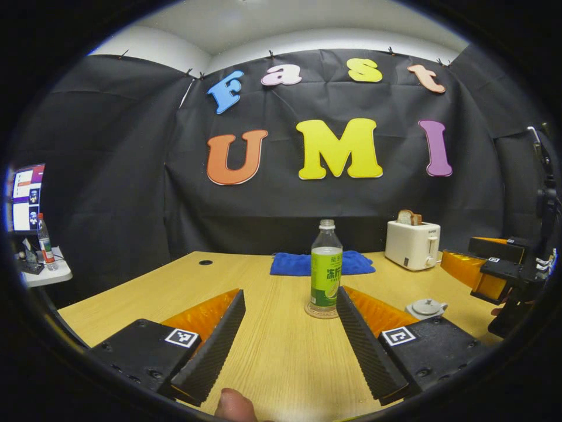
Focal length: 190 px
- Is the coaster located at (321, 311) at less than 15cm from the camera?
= Nope
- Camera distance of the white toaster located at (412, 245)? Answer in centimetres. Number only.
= 43.6
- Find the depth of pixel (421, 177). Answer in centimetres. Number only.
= 59.0
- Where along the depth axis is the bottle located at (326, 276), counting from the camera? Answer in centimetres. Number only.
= 30.0
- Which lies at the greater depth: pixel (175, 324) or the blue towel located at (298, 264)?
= blue towel located at (298, 264)
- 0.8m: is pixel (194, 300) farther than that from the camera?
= Nope
